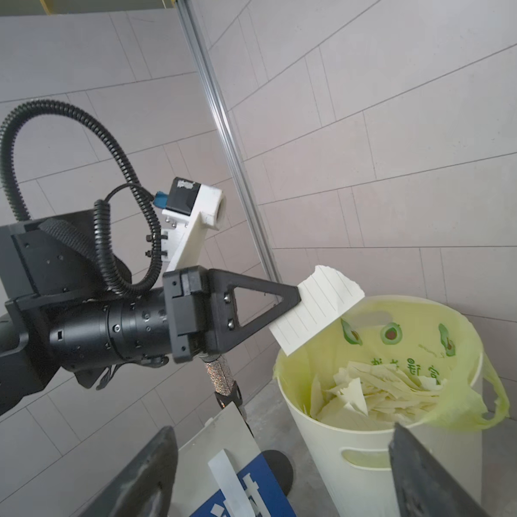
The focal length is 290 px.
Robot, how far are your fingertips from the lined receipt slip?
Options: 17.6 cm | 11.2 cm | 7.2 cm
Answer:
17.6 cm
